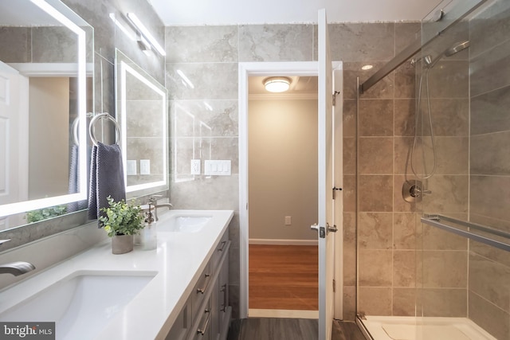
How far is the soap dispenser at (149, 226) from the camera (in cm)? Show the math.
Opposite edges: (148, 203), (150, 249)
Actual size ~ 20.0 cm
Apparent size = sqrt((150 - 148)**2 + (249 - 203)**2) = 46 px
Focal length ~ 220 px
Distance from the camera = focal length * actual size / apparent size = 220 * 20.0 / 46 = 95.7 cm
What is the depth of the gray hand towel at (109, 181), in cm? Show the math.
Opposite edges: (98, 141), (98, 218)
Actual size ~ 34.9 cm
Apparent size = 218 - 141 = 77 px
Distance from the camera = focal length * actual size / apparent size = 220 * 34.9 / 77 = 99.7 cm
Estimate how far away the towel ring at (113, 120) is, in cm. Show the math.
Opposite edges: (96, 114), (96, 145)
Actual size ~ 14.6 cm
Apparent size = 145 - 114 = 31 px
Distance from the camera = focal length * actual size / apparent size = 220 * 14.6 / 31 = 103.6 cm
